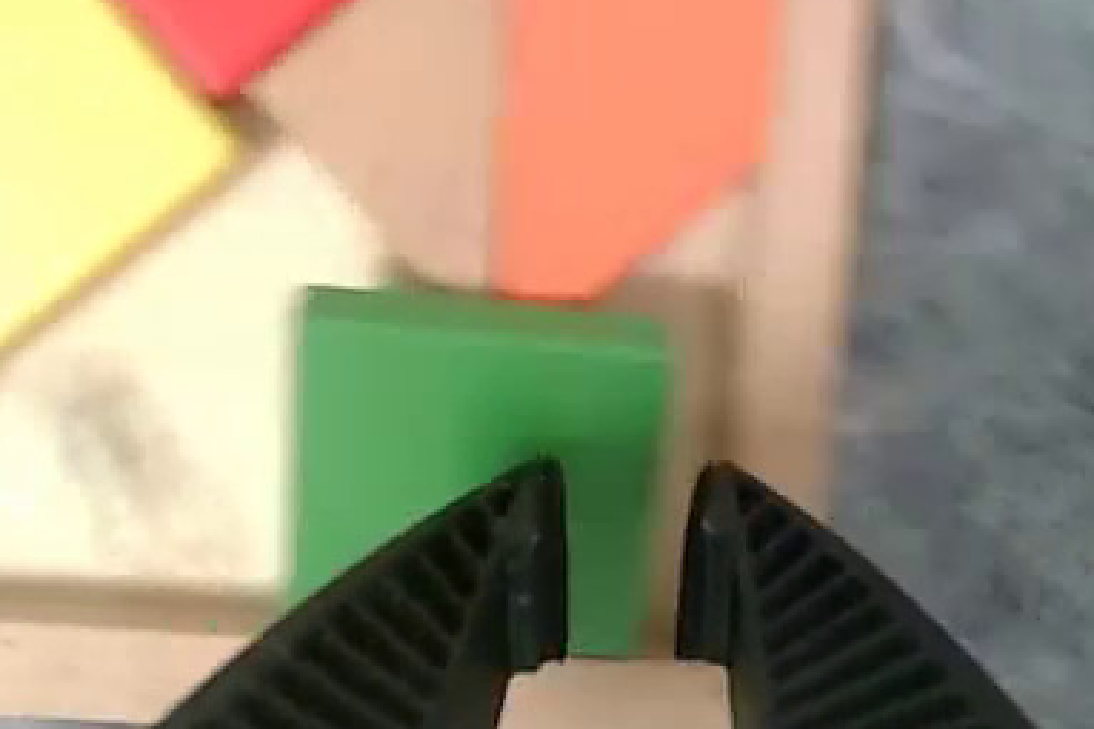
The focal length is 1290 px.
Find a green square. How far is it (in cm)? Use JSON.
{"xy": [464, 444], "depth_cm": 13.2}
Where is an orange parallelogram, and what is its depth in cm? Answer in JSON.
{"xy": [644, 75], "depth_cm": 13.7}
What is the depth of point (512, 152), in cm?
13.7
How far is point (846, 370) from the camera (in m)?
0.149
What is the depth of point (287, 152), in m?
0.138
